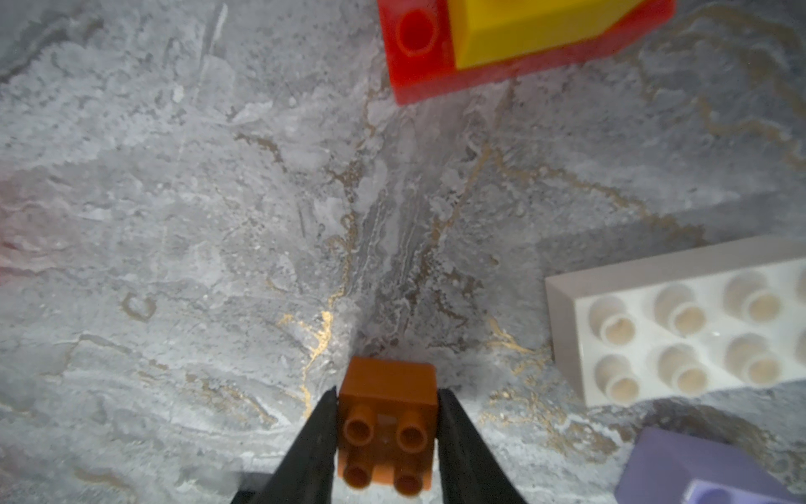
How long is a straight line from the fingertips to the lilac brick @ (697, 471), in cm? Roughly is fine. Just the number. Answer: 9
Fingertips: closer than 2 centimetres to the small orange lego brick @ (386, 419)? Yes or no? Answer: yes
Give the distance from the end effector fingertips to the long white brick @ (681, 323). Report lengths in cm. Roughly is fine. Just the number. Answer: 8
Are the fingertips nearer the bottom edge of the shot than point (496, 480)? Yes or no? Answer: no
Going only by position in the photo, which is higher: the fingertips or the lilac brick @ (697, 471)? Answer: the fingertips
